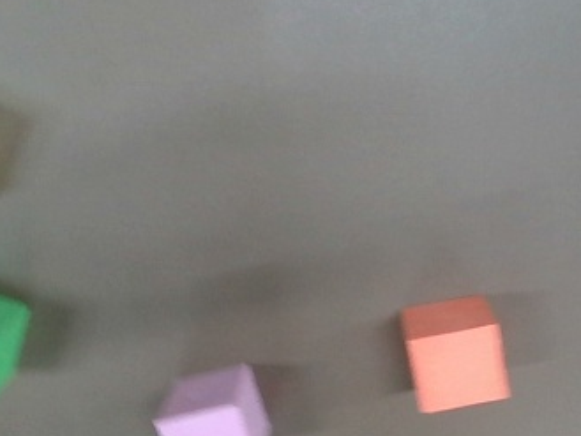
Depth reading at the orange cube, in m?
About 0.48 meters
Teleop here, how wide is the orange cube so I can set the jaws, in m?
About 0.07 meters
